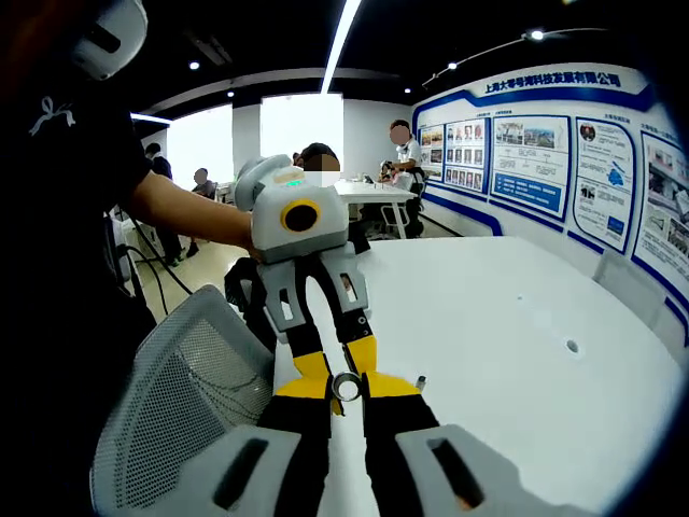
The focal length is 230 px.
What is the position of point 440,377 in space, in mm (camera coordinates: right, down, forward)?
(142, 171, 301)

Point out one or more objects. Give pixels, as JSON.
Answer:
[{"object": "spring", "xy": [346, 387]}]

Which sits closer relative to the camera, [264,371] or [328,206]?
[328,206]

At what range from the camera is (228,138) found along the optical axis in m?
3.57

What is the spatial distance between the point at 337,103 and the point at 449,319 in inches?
184.61

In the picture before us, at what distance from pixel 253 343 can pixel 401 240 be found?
2.236ft

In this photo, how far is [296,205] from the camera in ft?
0.47

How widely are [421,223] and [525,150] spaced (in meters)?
1.64

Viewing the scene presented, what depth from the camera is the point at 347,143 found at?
4.06 metres

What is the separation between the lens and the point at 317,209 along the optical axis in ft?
0.50

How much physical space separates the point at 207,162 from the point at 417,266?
15.818 feet

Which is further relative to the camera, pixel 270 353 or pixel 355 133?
pixel 355 133

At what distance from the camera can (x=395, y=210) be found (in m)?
2.22

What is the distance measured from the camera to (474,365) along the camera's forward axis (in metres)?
0.31

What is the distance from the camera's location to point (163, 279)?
84.54 inches

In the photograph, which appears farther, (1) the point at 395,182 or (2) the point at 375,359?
(1) the point at 395,182

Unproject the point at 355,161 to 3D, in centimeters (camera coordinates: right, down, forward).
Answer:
(14.5, -212.3, 422.5)

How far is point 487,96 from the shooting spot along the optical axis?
74.84 inches
